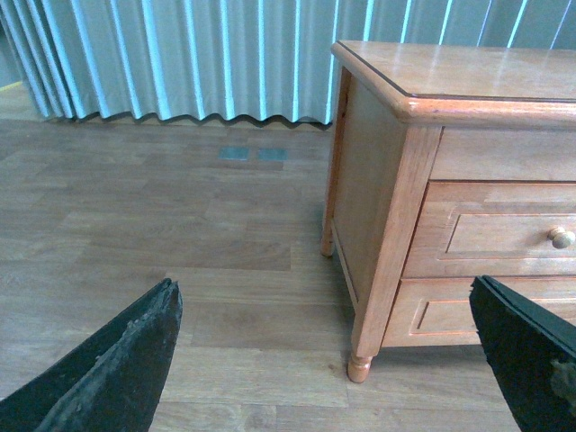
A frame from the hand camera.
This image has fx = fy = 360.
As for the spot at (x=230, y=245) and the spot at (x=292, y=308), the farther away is the spot at (x=230, y=245).
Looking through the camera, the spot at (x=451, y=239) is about 46.5 cm away.
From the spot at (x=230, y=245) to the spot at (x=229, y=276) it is 13.9 cm.
